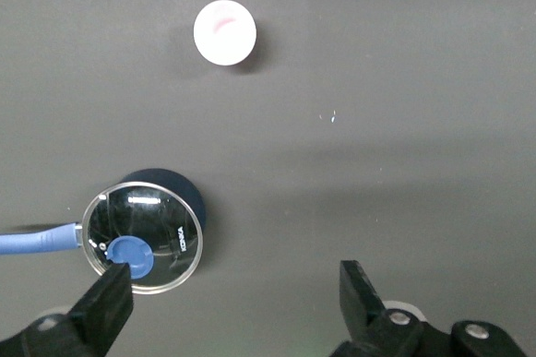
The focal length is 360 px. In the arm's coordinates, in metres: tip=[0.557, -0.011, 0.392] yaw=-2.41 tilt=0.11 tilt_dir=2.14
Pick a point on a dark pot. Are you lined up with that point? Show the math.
Dark pot: pixel (190, 193)
Where the gripper would land: (257, 140)
Gap right in the image: about -0.100 m
Gap up in the image: about -0.074 m
Image right, in the arm's axes = (cos(yaw), sin(yaw)) = (cos(-2.41), sin(-2.41)) = (-0.744, -0.668)
Image up, in the arm's axes = (-sin(yaw), cos(yaw)) = (0.668, -0.744)
Move = gap right * image right + gap up * image up = -0.100 * (-0.744, -0.668) + (-0.074) * (0.668, -0.744) = (0.025, 0.122) m
Goal = tip + move = (0.557, -0.011) + (0.025, 0.122) = (0.582, 0.111) m
Length of the move = sqrt(0.025^2 + 0.122^2) = 0.125 m
Lined up (within 0.02 m)? 0.125 >= 0.02, so no
